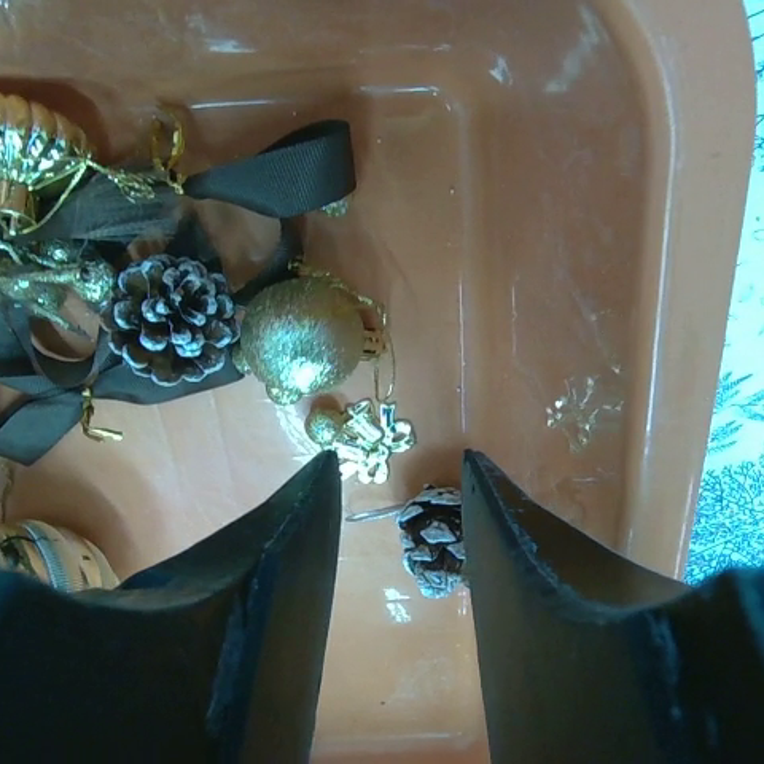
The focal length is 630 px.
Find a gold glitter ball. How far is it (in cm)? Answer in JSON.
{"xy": [300, 339], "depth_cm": 18.3}
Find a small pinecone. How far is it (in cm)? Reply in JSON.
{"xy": [435, 538], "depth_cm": 23.5}
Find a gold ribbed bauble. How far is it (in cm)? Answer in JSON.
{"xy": [8, 140], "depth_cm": 16.4}
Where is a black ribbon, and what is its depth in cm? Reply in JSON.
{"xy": [271, 167], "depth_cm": 17.4}
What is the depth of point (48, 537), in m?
0.230
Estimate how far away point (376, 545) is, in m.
0.260
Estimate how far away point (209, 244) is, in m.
0.200
